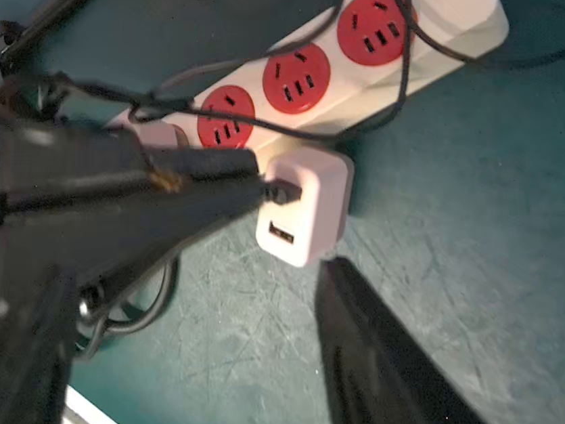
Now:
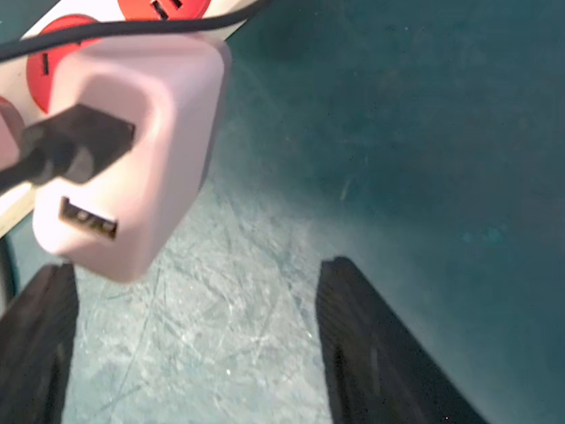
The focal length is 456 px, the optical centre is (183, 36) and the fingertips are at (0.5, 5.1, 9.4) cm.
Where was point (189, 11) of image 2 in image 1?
[307, 98]
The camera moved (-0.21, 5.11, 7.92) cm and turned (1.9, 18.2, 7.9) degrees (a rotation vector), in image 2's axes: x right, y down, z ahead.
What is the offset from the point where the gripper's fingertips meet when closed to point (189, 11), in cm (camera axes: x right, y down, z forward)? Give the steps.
In image 1: (307, 98)
Lens distortion: small, but non-square pixels can throw off triangulation
Depth ≈ 16.5 cm
Right of the camera = (x - centre x) × depth / focal length = (189 - 183) × 16.5 / 456 = 0.2 cm
Down from the camera = (y - centre y) × depth / focal length = (11 - 36) × 16.5 / 456 = -0.9 cm
Offset = (right, down, depth) - fingertips = (0.2, -0.9, 16.5) - (0.5, 5.1, 9.4) = (-0.3, -6.0, 7.1) cm
Would closing now pinch that exact spot? no
